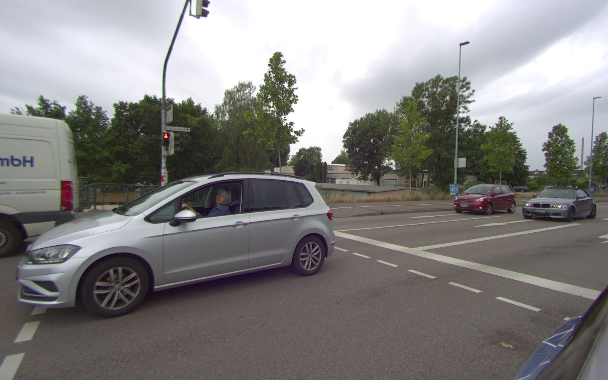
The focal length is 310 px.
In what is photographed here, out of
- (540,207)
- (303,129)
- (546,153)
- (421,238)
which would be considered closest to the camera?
(421,238)

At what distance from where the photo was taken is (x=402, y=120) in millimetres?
24497

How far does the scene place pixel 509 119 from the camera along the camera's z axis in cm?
3096

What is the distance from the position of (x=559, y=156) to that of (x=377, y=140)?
23511mm

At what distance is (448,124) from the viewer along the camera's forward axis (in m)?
45.2

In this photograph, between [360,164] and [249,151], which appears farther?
[360,164]

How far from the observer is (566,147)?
37.4 meters

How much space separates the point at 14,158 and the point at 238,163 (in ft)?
131

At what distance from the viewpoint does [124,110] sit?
3700 centimetres

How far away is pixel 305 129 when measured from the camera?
18898 mm

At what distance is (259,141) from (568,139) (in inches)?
1556

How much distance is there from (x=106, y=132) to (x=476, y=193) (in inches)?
1422

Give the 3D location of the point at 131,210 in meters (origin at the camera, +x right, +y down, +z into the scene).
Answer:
(-2.49, 0.34, 4.65)

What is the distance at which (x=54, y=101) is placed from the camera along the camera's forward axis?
112ft

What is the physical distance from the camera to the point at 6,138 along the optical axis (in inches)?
231

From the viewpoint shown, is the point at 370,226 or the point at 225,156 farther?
the point at 225,156

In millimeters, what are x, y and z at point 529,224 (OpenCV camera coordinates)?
(8619, 1356, 11777)

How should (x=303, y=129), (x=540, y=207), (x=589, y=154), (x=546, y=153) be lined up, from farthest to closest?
(x=589, y=154) → (x=546, y=153) → (x=303, y=129) → (x=540, y=207)

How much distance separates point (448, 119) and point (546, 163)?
42.7ft

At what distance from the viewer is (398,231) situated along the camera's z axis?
9.71m

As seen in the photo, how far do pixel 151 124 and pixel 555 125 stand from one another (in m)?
48.5

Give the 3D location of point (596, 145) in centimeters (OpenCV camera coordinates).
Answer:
(4120, -552, 4362)

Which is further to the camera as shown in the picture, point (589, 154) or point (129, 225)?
point (589, 154)
